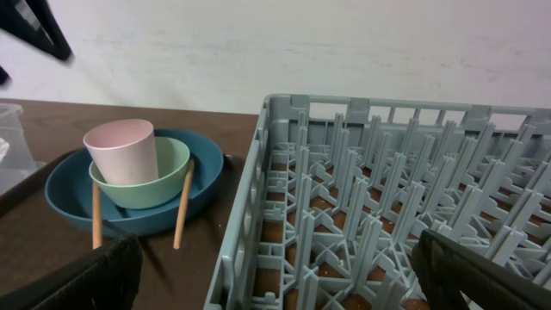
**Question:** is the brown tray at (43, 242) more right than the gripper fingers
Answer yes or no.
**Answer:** No

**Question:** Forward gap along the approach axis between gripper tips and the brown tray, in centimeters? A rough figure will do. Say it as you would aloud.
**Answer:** Sixteen centimetres

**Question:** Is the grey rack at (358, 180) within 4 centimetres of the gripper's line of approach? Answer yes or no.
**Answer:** No

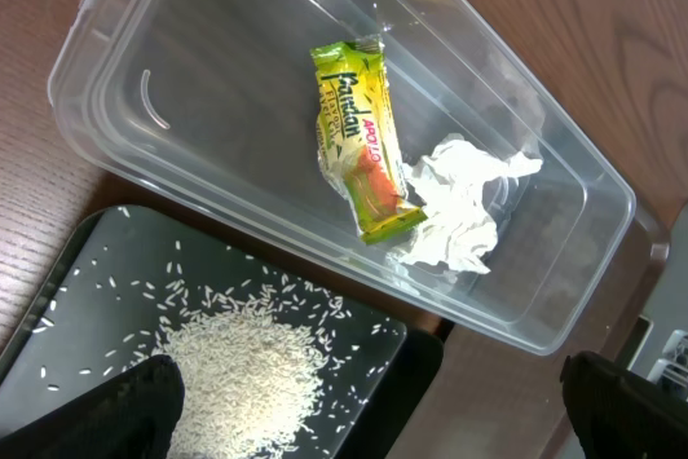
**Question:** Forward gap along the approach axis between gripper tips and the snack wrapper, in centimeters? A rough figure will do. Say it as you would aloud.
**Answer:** Nineteen centimetres

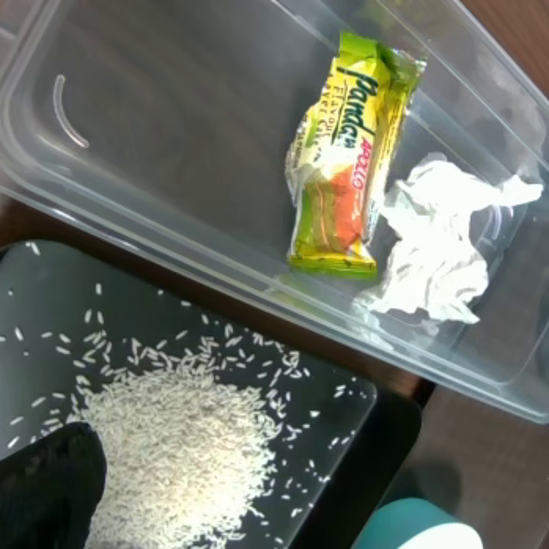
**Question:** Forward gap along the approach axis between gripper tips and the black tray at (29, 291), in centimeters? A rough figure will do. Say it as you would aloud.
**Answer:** Fourteen centimetres

